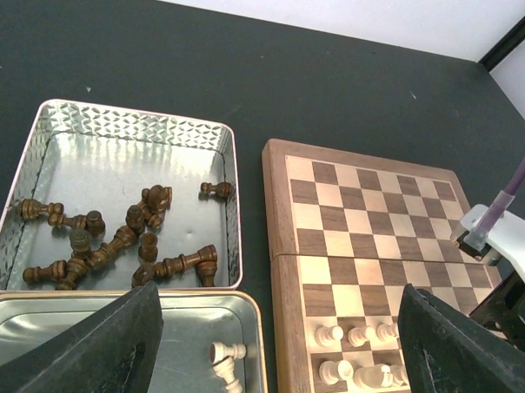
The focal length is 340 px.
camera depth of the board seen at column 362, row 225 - 37.6 cm
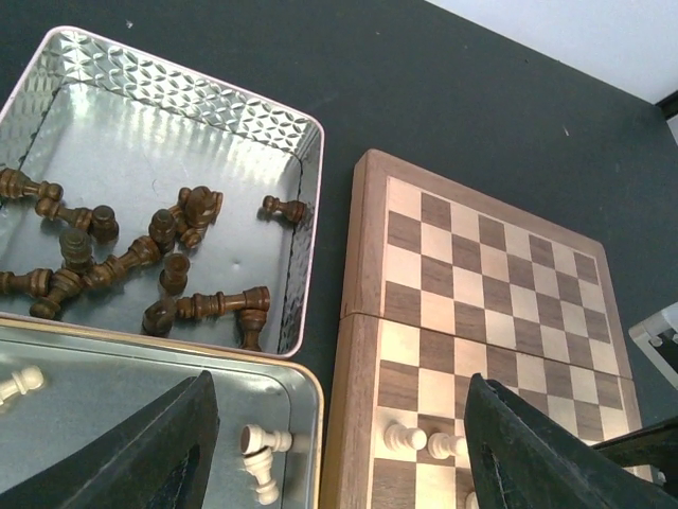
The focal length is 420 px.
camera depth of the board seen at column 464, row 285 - 33.1 cm
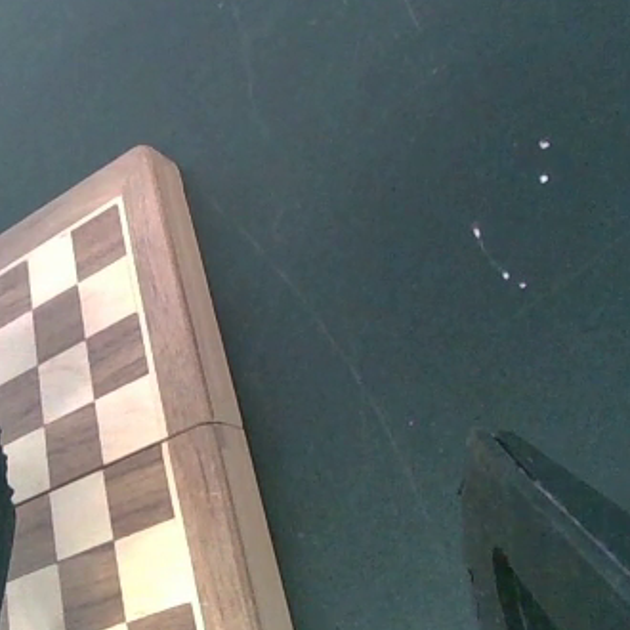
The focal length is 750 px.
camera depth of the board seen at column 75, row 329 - 34.4 cm
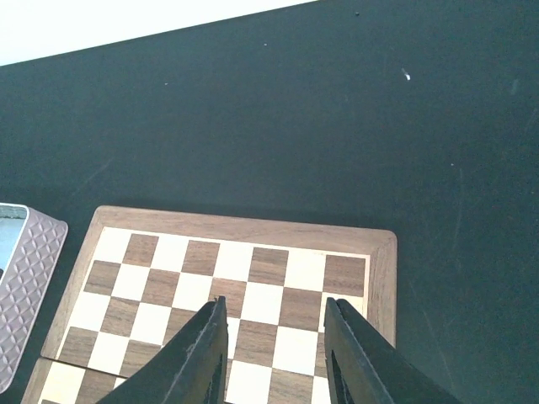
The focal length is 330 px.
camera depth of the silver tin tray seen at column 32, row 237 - 31.9 cm
